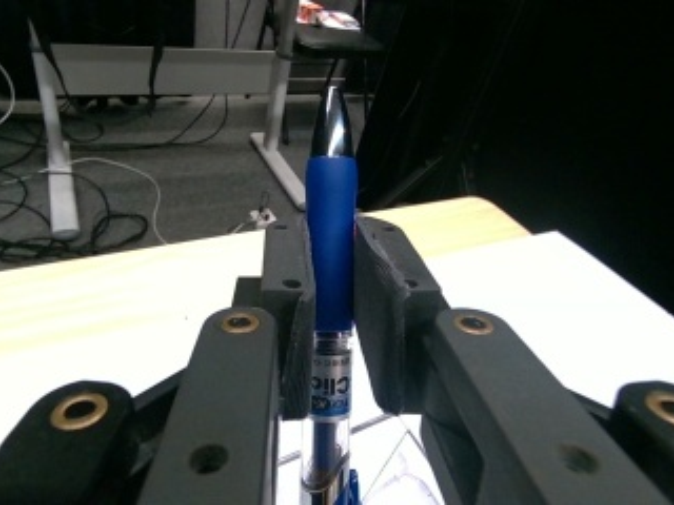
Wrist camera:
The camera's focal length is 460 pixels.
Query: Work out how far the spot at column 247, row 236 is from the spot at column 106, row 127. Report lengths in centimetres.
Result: roughly 157.1 centimetres
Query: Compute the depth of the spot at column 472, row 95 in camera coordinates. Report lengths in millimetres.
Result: roughly 1287 millimetres
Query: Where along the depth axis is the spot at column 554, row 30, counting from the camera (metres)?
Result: roughly 1.146 metres
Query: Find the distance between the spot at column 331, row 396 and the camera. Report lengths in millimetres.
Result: roughly 105 millimetres
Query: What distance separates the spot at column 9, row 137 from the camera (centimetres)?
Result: roughly 147.7 centimetres
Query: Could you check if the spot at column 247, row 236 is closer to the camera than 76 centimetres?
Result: yep
